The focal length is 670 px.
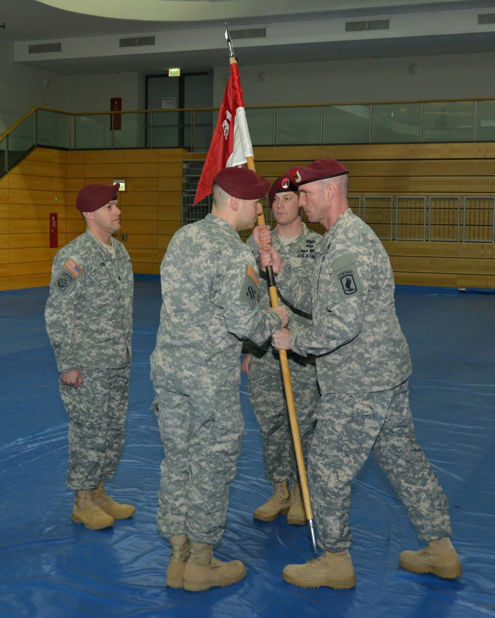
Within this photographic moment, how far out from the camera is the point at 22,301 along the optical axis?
38.2 feet

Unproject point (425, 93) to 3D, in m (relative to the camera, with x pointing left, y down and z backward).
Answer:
(-4.24, -5.12, -15.87)

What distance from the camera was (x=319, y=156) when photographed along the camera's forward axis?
14523 millimetres

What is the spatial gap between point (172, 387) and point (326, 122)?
12617 mm

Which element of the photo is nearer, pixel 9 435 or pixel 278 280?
pixel 278 280

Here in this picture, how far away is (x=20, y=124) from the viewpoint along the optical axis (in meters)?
14.9

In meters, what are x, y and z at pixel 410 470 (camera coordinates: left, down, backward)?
(-0.65, 0.65, -2.69)

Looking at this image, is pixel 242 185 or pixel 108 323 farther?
pixel 108 323

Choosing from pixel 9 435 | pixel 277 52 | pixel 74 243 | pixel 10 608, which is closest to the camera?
pixel 10 608

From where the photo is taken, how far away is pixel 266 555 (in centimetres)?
294

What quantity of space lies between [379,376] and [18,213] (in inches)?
568

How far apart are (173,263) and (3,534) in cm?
154

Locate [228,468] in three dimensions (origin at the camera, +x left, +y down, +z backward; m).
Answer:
(0.07, 0.63, -2.65)

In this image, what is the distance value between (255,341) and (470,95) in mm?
14717

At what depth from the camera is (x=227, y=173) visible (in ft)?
8.68

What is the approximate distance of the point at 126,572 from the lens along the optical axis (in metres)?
2.75

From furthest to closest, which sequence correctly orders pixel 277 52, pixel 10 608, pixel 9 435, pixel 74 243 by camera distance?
pixel 277 52 > pixel 9 435 > pixel 74 243 > pixel 10 608

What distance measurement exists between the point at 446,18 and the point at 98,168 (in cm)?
870

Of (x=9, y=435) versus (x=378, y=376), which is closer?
(x=378, y=376)

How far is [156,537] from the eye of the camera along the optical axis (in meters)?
3.09

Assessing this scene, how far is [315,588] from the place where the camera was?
105 inches

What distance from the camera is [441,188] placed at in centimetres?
1392

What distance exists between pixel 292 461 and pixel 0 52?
16.1 metres
